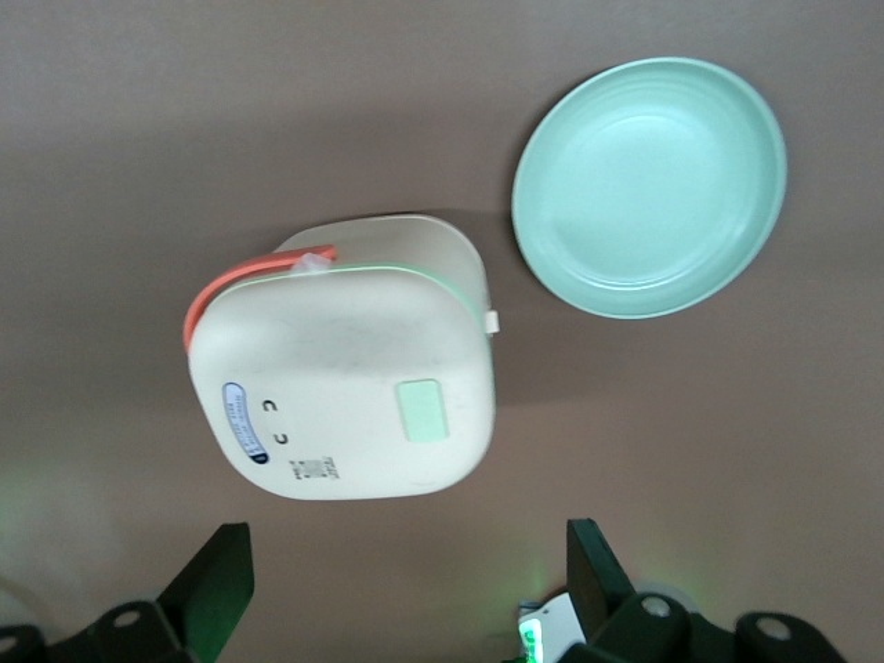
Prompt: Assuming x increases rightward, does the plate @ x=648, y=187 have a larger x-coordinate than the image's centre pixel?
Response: yes

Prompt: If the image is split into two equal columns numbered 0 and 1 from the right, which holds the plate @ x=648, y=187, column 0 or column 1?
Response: column 0

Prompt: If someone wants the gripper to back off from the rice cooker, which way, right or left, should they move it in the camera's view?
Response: right

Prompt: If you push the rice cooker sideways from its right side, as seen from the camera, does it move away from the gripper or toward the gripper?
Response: away from the gripper

